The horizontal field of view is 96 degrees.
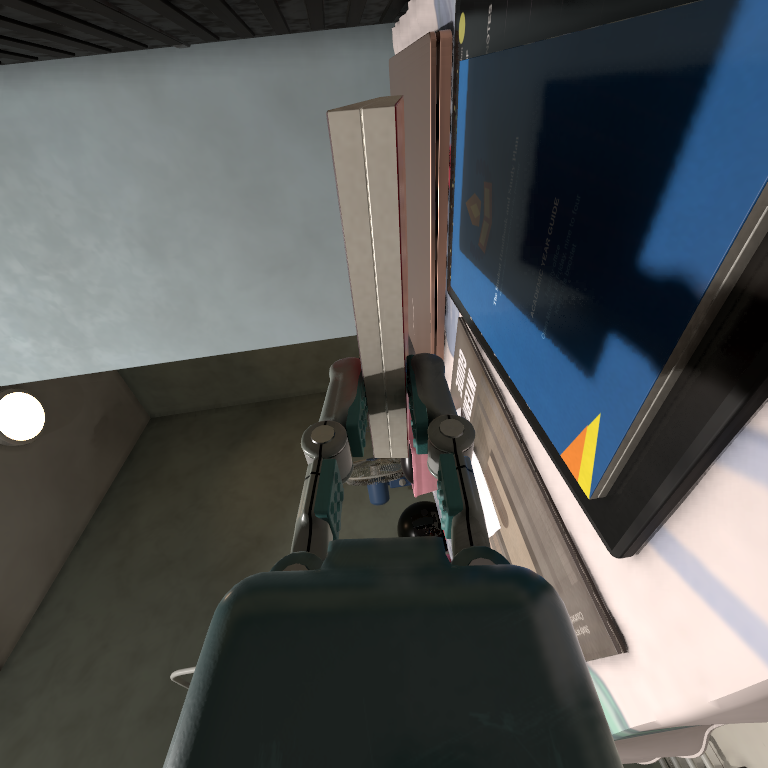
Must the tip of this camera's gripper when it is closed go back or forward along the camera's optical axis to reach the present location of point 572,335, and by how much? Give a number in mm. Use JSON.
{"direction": "forward", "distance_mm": 25}

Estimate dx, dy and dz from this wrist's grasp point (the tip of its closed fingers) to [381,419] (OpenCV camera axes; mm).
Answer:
(-2, 10, 3)

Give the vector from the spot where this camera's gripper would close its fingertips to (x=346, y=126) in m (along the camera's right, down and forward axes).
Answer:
(-0.009, -0.054, -0.051)

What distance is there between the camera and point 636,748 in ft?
0.843

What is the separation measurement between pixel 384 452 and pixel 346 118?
105 mm

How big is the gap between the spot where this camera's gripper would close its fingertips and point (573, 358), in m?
0.085

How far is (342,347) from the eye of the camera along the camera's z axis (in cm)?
272.2

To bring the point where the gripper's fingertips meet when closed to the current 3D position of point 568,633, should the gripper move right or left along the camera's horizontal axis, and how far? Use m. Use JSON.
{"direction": "right", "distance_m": 0.025}

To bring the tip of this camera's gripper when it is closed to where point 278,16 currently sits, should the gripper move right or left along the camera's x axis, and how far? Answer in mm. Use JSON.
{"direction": "left", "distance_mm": 127}

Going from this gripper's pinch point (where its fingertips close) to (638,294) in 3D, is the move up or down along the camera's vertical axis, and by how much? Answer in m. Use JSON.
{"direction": "up", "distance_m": 0.031}

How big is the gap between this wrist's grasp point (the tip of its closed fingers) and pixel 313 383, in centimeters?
284.4

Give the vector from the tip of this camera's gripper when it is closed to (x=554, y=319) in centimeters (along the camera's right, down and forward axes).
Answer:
(7.6, -3.2, 3.6)

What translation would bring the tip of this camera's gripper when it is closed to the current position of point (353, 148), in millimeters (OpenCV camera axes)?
(-8, -52, -49)

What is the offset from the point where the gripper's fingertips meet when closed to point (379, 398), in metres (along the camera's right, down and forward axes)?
(-0.003, 0.002, -0.003)

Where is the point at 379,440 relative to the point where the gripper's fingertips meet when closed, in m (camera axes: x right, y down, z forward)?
(-0.003, 0.019, 0.011)

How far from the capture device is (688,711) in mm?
134

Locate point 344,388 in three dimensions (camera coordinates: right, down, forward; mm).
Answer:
(-13, 1, 110)

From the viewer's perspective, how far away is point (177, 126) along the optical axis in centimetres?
57.0
